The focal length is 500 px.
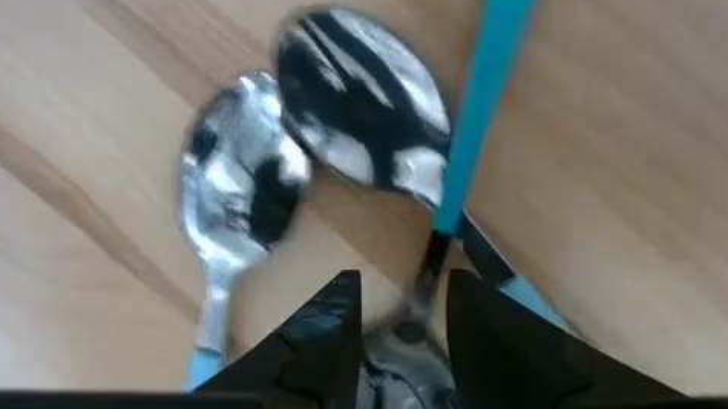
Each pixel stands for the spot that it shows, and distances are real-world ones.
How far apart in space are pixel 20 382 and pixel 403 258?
4.77 inches

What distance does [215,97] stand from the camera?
0.356ft

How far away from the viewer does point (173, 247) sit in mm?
122

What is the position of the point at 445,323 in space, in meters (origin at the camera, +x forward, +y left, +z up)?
(0.118, -0.019, -0.028)

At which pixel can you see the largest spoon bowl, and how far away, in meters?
[360,94], 0.100 meters

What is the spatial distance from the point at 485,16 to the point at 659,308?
2.90 inches

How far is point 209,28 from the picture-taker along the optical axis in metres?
0.105

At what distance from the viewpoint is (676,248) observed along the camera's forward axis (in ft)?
0.343

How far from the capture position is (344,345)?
0.244ft

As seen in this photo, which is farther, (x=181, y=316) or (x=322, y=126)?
(x=181, y=316)

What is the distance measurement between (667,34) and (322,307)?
0.081m

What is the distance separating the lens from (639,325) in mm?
111

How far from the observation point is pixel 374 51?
0.098m

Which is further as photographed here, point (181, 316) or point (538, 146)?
point (181, 316)

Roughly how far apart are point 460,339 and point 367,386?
0.034m

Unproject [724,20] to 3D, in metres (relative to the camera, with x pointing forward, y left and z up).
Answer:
(0.091, -0.066, 0.034)

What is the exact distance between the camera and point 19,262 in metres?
0.130

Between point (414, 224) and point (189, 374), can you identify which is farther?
point (189, 374)
